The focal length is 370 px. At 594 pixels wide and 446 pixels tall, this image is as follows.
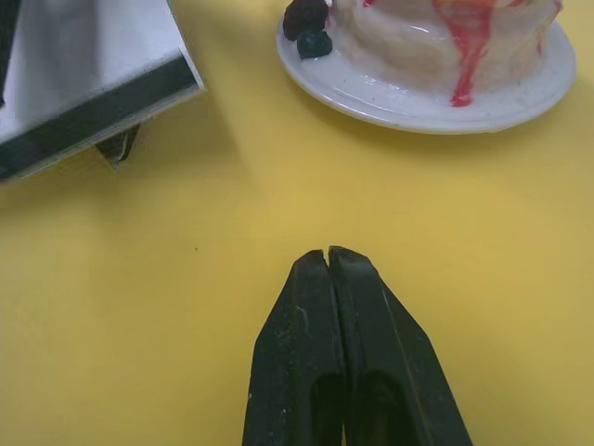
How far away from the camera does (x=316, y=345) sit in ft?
0.205

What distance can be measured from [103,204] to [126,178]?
1.2cm

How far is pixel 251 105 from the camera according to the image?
0.497 feet

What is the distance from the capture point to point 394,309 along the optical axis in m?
0.070

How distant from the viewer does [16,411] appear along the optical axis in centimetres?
9.0

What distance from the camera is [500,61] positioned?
0.400 ft

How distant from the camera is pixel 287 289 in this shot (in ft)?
0.249

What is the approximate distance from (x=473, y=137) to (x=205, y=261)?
0.361 feet

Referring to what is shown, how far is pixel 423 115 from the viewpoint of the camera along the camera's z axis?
0.414 feet

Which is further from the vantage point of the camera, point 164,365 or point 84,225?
point 84,225

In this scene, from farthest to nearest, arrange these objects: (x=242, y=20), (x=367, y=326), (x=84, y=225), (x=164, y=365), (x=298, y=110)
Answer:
(x=242, y=20)
(x=298, y=110)
(x=84, y=225)
(x=164, y=365)
(x=367, y=326)

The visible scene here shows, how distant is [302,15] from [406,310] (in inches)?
5.06

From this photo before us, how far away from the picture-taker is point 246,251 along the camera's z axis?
0.112 meters

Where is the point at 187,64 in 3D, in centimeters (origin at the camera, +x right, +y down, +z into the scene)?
(-3.0, -4.3, 10.2)

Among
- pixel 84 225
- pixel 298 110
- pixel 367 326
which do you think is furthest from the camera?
pixel 298 110

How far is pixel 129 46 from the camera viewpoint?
10.3cm

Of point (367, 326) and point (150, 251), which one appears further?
point (150, 251)

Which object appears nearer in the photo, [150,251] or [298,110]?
[150,251]

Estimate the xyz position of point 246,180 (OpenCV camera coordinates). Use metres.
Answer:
(-0.017, -0.014, 0.128)

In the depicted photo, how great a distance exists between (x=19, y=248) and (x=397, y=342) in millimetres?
116

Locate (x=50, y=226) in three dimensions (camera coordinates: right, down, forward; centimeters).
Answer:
(-7.8, 0.2, 11.7)

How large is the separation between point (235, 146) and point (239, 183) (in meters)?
0.018
